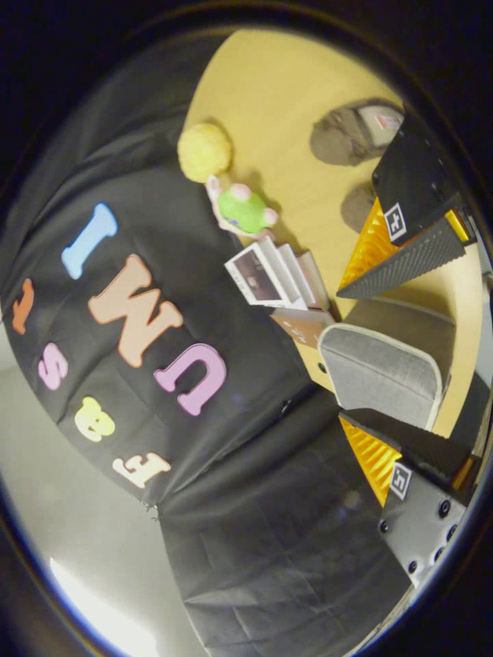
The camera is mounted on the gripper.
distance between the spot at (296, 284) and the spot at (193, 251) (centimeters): 52
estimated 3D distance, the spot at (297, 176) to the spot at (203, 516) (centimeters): 142
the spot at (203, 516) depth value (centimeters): 85
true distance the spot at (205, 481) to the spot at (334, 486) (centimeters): 76
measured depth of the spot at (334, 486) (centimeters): 66
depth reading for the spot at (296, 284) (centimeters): 52
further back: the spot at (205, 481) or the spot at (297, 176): spot at (205, 481)
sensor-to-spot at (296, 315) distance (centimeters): 60
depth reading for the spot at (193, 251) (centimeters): 82
